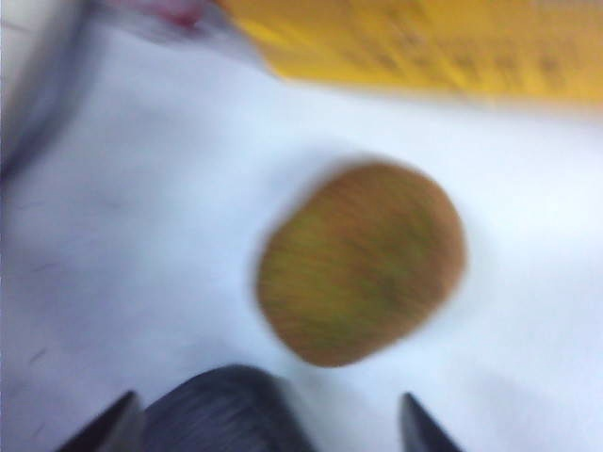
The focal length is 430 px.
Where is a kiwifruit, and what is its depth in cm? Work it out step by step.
Position in the image: (363, 264)
Edge pixels: (302, 205), (421, 324)
Span in the image = sqrt((421 - 302)^2 + (324 - 205)^2) = 168 px
Actual span ≈ 5.0 cm
Depth = focal length * actual span / span in the image = 430 * 5.0 / 168 = 12.8 cm
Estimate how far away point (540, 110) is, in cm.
15.6
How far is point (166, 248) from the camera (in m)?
0.189
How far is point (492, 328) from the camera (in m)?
0.151
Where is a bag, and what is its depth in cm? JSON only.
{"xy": [425, 47], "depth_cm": 12.8}
